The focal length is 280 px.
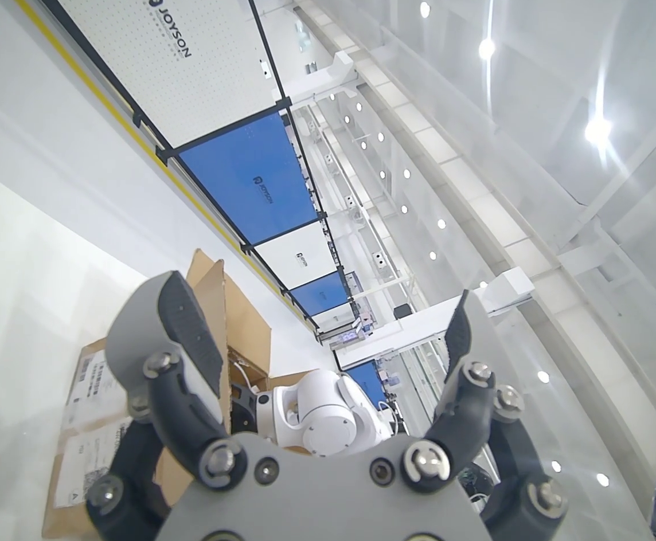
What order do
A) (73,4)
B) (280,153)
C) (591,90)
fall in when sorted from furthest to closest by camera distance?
(591,90), (280,153), (73,4)

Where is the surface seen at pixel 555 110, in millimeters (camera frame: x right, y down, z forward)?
(3486, -2456, 4018)

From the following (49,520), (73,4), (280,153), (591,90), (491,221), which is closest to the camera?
(49,520)

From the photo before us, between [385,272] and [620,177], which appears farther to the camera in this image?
[385,272]

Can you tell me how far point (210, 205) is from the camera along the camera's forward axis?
2.920 m

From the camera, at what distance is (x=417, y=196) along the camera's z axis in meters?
7.045

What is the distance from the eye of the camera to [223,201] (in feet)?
9.336

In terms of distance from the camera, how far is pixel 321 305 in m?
5.294

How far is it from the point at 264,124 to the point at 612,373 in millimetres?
6152

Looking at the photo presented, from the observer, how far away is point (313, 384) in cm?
38.9

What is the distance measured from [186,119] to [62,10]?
35.01 inches

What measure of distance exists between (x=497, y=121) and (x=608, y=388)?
16.218ft

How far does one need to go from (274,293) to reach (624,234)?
5.288m

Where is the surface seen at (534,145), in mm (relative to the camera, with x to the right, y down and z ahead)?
(3522, -2144, 4577)

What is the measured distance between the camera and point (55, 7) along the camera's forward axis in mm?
1361

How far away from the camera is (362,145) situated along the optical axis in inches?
329.65

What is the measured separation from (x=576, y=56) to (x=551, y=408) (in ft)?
19.116

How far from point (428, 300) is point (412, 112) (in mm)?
4636

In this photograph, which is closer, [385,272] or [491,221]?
[491,221]

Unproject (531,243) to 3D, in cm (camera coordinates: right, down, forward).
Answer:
(391.5, -52.4, 520.1)

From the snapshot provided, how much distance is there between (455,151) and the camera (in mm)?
6151

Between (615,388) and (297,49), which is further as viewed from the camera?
(297,49)

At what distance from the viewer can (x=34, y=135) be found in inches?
44.31
